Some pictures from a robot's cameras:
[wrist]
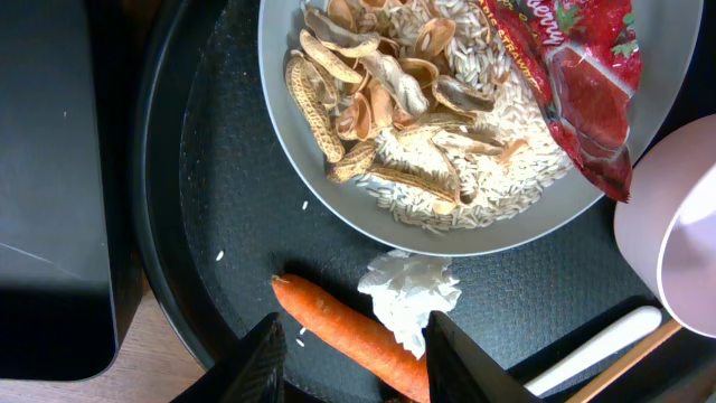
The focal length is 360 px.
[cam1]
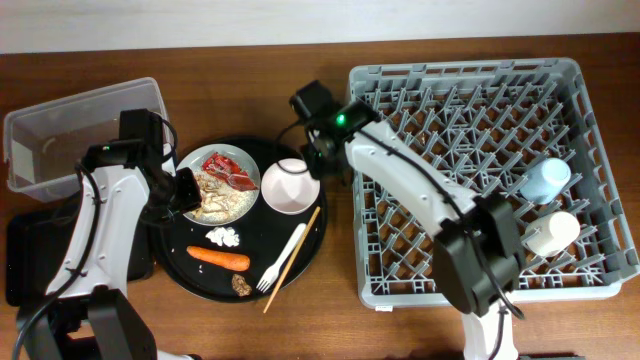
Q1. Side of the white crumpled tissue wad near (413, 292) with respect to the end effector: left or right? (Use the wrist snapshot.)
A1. Right

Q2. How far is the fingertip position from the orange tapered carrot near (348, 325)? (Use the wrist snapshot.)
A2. 10.7 cm

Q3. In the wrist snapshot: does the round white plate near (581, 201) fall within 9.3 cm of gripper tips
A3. No

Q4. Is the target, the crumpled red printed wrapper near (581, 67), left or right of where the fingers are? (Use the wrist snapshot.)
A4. Right

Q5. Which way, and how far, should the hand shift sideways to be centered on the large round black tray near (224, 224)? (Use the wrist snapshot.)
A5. Left 7.0 cm

